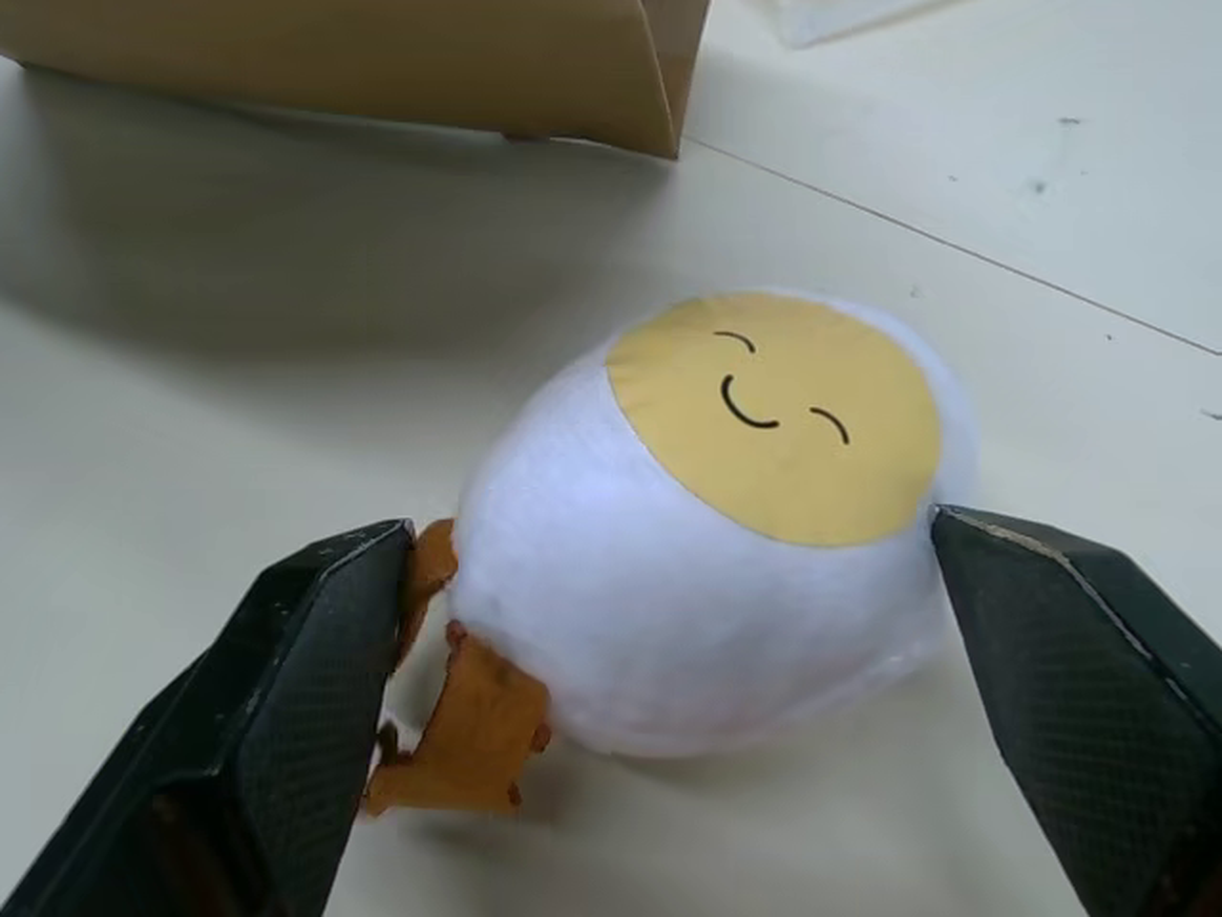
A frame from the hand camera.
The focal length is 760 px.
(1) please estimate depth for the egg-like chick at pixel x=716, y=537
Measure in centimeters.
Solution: 9.4 cm.
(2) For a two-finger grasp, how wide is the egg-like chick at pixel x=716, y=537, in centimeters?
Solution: 6.0 cm.
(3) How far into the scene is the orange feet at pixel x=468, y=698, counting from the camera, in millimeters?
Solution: 91 mm.
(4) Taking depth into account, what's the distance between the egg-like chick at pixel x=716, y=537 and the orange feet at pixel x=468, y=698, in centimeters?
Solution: 3.6 cm.
